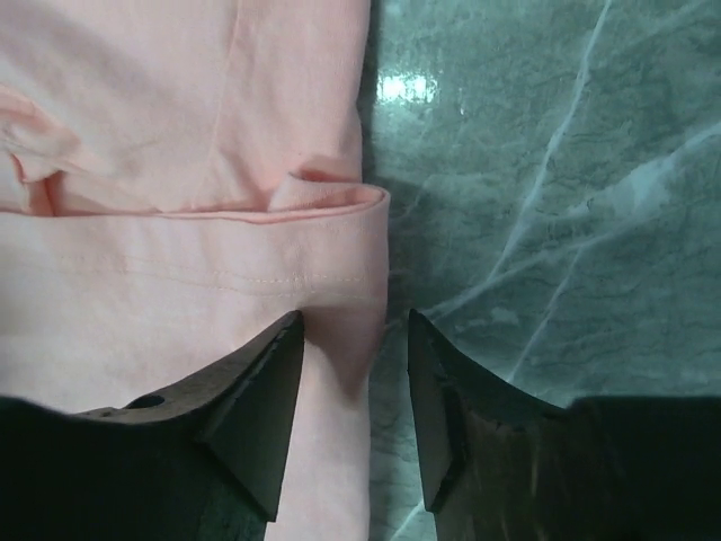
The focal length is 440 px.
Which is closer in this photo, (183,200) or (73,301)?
(183,200)

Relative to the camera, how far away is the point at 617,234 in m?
0.128

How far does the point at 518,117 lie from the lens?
4.96 inches

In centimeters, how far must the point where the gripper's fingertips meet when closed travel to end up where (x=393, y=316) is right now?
1.8

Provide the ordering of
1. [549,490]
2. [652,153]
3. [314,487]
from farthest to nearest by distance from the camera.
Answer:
[314,487], [652,153], [549,490]

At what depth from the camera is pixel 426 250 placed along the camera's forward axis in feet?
0.486

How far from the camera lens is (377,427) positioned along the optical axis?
7.09 inches

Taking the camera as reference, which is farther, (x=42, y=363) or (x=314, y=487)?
(x=42, y=363)

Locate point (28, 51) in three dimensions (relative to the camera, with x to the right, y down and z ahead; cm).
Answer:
(-11.0, -7.0, 14.2)

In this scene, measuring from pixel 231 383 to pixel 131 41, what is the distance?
0.122m

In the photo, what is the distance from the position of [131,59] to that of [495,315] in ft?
0.481

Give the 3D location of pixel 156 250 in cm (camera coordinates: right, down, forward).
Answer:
(-8.5, -0.7, 17.6)

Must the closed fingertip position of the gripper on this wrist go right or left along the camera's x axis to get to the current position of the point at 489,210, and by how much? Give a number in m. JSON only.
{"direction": "right", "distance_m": 0.042}

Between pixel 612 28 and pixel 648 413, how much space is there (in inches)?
4.50

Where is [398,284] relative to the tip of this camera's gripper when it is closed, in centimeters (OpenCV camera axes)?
(1.5, -1.3, 0.6)

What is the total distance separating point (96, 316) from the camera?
0.197 m

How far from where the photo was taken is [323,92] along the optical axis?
13.0 centimetres

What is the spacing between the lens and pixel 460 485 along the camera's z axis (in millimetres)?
64

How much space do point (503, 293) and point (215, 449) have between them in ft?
0.339

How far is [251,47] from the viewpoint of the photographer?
0.134 meters

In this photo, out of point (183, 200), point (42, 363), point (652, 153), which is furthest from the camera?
point (42, 363)

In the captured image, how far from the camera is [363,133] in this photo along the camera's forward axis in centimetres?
14.2

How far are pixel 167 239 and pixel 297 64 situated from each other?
8.6 centimetres

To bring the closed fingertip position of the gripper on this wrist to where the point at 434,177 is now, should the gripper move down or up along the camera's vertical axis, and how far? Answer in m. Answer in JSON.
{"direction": "up", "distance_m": 0.047}

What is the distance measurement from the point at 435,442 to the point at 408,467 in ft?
0.345

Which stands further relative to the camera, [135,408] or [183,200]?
[183,200]

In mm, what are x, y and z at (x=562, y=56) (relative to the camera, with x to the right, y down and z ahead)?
(52, -56, 118)
